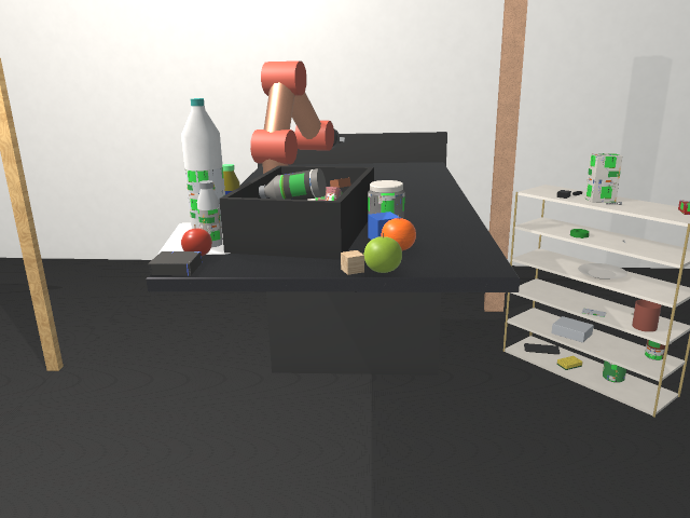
For this photo, is the point at (369,253) or the jar at pixel (386,198) closer to the camera?
the point at (369,253)
How far apart are the point at (369,253) and the jar at pixel (386,198) in real space, point to point? Answer in metres.
approximately 0.29 m
Estimate depth: the bottle at pixel (295,186). Answer in metres.
approximately 1.28 m
